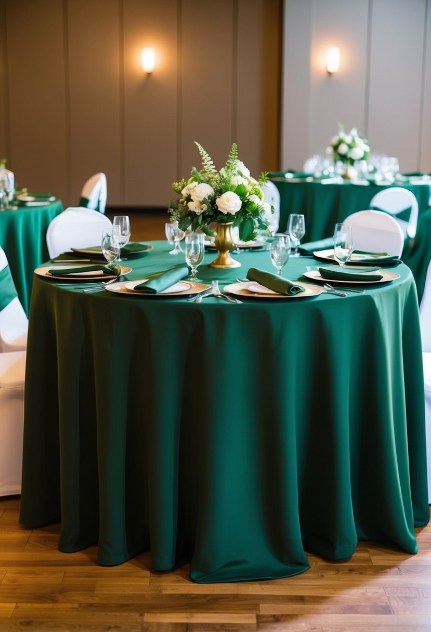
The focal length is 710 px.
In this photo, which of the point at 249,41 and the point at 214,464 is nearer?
the point at 214,464

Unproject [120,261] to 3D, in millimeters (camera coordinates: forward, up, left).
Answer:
(2895, 222, 387)

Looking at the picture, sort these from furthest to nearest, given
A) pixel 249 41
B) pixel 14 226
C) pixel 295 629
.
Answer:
pixel 249 41 > pixel 14 226 > pixel 295 629

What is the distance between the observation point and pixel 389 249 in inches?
136

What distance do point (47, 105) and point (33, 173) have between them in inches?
42.9

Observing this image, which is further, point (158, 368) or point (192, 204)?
point (192, 204)

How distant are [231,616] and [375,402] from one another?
793 mm

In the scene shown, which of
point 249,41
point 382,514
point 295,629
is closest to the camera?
point 295,629

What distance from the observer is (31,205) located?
16.4ft

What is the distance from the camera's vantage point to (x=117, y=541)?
2311mm

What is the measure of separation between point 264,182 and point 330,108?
27.4 ft

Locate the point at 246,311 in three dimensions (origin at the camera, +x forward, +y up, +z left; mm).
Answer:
(2088, 13, -92)

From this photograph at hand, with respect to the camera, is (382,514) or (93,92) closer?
(382,514)

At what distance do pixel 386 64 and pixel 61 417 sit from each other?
9666mm

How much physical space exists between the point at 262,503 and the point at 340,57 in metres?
9.44

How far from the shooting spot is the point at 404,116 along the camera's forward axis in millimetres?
10734

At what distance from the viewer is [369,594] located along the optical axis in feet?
7.17

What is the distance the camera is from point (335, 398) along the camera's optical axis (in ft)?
7.18

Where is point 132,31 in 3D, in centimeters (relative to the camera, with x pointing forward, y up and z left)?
(1073, 431, 126)

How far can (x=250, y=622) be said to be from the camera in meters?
2.05

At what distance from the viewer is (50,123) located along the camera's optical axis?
1119cm

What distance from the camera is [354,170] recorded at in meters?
6.69

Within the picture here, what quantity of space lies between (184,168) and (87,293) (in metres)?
9.37
